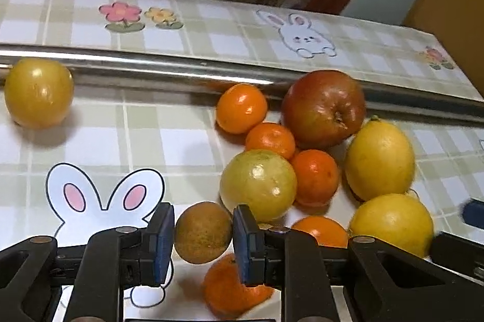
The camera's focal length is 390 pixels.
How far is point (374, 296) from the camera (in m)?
0.069
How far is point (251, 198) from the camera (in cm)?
21.8
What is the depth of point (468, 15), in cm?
51.9
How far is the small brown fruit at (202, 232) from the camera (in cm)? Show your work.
True size: about 2.4 cm
Endpoints: (201, 264), (205, 201)
Size in the image = sqrt((205 - 201)^2 + (264 - 201)^2) = 63 px
Distance = focal length * true size / size in the image = 390 * 2.4 / 63 = 14.9 cm
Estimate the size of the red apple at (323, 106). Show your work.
True size: about 5.6 cm
Endpoints: (302, 76), (345, 139)
Size in the image = sqrt((345 - 302)^2 + (139 - 76)^2) = 76 px
